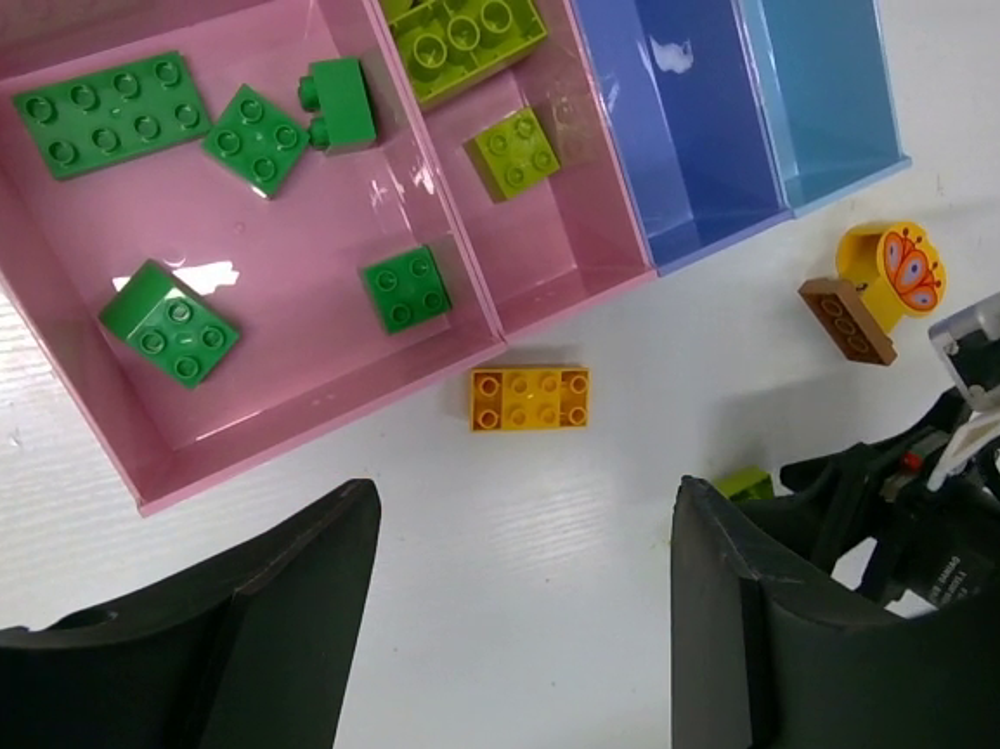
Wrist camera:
[request] Suppose the butterfly was accidentally set down in the orange-yellow brick at (x=529, y=397)'s spot. To return it, should it go right or left in this view?
[reply] Right
[request] Which way could the butterfly slide in the image and risk hitting the orange-yellow brick at (x=529, y=397), left or right?
[reply] Left
